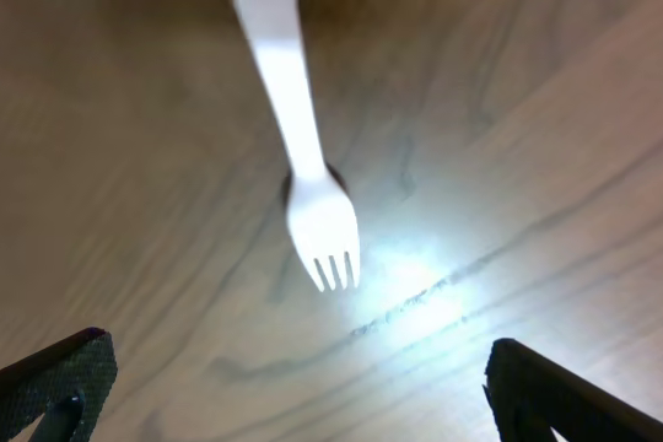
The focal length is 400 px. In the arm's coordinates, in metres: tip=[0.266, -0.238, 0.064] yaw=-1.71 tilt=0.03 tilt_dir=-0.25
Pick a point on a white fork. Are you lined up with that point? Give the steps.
White fork: pixel (321, 213)
Where the gripper would land: (297, 239)
Gap right in the picture ≈ 0.009 m
Gap up in the picture ≈ 0.011 m
Picture right, in the arm's axes = (cos(yaw), sin(yaw)) = (cos(-1.71), sin(-1.71)) = (-0.139, -0.990)
Picture up, in the arm's axes = (-sin(yaw), cos(yaw)) = (0.990, -0.139)
Move = gap right × picture right + gap up × picture up = 0.009 × (-0.139, -0.990) + 0.011 × (0.990, -0.139) = (0.010, -0.010) m
New position = tip + move = (0.266, -0.238) + (0.010, -0.010) = (0.276, -0.248) m
Length of the move = √(0.010² + (-0.010)²) = 0.014 m
Lined up (within 0.02 m)? 0.014 < 0.02, so yes
